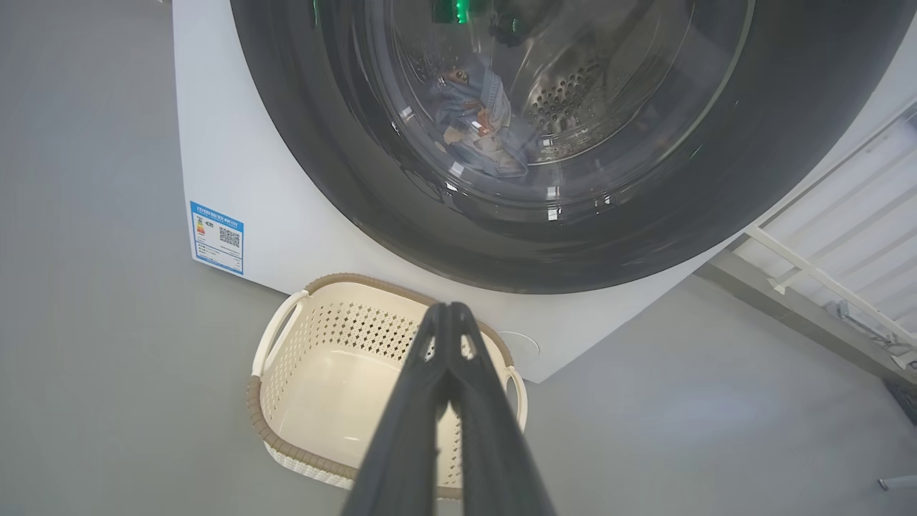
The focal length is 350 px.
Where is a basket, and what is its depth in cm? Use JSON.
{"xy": [342, 328], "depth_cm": 48.3}
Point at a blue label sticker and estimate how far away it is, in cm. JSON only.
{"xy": [218, 231], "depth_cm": 43.1}
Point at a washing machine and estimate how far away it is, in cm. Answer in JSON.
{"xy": [511, 155], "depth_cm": 39.8}
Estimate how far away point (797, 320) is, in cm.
119.1
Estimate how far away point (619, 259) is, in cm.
33.9
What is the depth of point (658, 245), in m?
0.326
